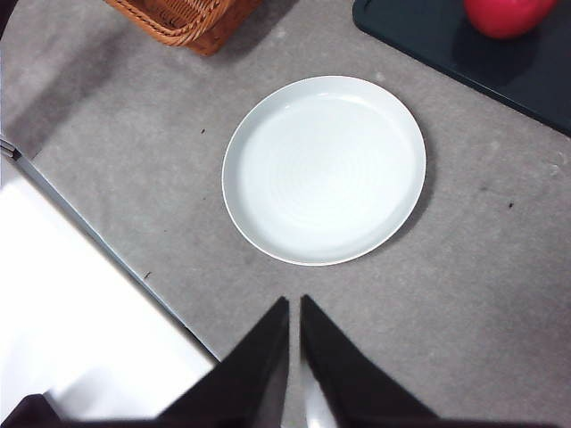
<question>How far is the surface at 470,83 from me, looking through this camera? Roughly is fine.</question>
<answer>roughly 37 cm</answer>
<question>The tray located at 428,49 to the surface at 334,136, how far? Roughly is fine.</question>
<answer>roughly 12 cm</answer>
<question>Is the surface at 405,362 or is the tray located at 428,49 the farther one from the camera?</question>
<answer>the tray located at 428,49</answer>
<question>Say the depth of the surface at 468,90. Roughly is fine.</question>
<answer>roughly 37 cm</answer>
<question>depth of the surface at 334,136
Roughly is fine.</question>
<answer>roughly 38 cm</answer>
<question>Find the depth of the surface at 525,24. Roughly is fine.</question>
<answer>roughly 34 cm</answer>
